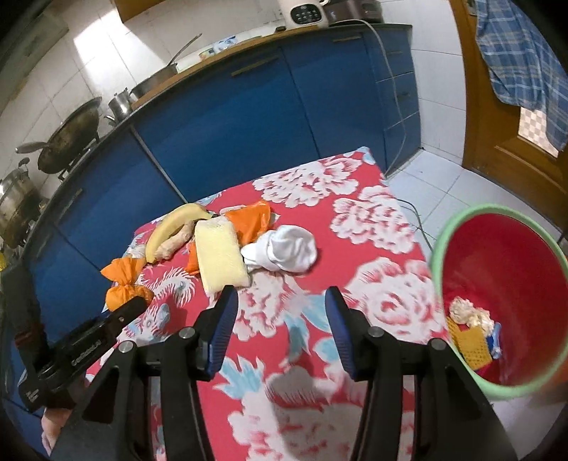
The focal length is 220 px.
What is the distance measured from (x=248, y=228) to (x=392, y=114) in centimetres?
95.3

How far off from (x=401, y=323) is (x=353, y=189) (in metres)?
0.19

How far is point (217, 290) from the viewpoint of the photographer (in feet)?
0.77

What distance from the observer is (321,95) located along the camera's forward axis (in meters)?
0.62

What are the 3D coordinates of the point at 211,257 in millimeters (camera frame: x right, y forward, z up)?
(-80, 236, -26)

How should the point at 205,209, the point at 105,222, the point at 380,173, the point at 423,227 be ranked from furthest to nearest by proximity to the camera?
the point at 423,227
the point at 105,222
the point at 205,209
the point at 380,173

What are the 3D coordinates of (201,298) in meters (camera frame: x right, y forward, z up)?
(-0.103, 0.256, -0.081)

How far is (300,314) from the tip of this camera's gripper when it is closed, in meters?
0.08

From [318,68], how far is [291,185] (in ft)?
1.70

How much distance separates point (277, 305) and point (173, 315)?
0.494ft

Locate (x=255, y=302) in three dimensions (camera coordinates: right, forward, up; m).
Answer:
(-0.029, 0.226, -0.073)

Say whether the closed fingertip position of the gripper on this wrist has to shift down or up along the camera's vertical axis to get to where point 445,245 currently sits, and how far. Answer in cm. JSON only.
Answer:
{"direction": "up", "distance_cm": 2.5}

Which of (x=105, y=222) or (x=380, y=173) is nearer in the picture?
(x=380, y=173)

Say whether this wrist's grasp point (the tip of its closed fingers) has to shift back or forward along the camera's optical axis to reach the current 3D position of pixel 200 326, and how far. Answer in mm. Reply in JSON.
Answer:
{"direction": "back", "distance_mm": 47}

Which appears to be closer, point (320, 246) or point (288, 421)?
point (288, 421)

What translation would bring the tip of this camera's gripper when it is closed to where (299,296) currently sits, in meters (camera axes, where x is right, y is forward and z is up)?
(0.016, 0.084, -0.026)

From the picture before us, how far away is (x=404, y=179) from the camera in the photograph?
39.29 inches

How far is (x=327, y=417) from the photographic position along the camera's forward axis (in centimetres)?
12.7

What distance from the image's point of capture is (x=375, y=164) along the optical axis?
30.5cm

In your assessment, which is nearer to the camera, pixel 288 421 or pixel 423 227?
pixel 288 421

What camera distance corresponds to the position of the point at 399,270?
18.9 centimetres

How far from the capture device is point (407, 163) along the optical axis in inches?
41.65

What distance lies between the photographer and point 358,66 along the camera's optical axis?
60.3 cm

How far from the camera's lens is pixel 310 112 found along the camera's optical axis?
636 millimetres

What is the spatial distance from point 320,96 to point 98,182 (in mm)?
723

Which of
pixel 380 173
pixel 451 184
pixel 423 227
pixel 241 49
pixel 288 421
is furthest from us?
pixel 451 184

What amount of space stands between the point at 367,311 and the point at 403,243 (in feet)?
0.27
